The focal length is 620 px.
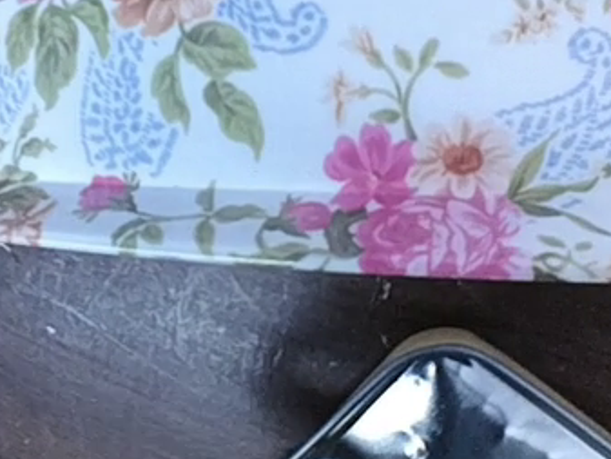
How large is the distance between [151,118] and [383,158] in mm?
45

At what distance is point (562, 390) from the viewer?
4.22 inches

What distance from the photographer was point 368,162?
0.350ft

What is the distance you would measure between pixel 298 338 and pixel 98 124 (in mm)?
59

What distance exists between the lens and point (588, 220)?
94 mm

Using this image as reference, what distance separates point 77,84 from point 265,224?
0.051 meters

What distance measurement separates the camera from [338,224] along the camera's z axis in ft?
0.335

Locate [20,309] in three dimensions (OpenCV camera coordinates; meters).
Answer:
(-0.068, 0.020, 0.137)

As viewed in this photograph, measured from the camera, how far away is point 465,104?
0.330 ft

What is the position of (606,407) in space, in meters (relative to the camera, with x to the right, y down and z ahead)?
(0.057, 0.035, 0.105)

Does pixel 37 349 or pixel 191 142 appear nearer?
pixel 191 142

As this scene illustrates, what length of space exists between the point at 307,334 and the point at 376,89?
48mm

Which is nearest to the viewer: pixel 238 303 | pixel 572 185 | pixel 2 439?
pixel 572 185

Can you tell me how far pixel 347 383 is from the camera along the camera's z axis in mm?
118

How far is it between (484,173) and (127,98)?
0.227 ft

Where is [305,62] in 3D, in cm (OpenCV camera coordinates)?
(0.0, -2.9, 10.6)

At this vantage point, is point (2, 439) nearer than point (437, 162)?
No

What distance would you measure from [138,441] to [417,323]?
0.070 m

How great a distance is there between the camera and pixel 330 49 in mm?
105

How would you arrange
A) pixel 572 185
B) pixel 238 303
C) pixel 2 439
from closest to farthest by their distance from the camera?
pixel 572 185 < pixel 238 303 < pixel 2 439

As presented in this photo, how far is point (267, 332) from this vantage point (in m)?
0.120

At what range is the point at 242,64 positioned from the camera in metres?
0.109

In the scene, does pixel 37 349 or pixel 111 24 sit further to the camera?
pixel 37 349
